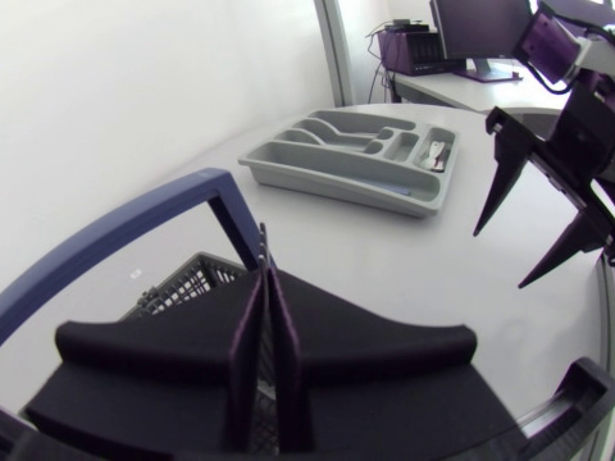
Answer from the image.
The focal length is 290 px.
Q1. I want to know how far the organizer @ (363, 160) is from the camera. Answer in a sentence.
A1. The camera is 462 mm from the organizer @ (363, 160).

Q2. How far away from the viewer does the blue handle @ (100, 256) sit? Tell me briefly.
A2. Maybe 84 mm.

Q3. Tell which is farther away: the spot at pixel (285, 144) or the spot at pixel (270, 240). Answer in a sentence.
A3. The spot at pixel (285, 144) is deeper.

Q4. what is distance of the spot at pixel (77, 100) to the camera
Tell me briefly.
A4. Depth: 423 mm.

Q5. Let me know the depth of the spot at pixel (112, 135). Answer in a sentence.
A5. It's about 519 mm away.

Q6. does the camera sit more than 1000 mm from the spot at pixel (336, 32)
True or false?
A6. false

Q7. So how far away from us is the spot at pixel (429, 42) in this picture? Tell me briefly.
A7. Somewhere near 987 mm.

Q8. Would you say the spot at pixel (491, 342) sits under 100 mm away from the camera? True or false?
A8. false

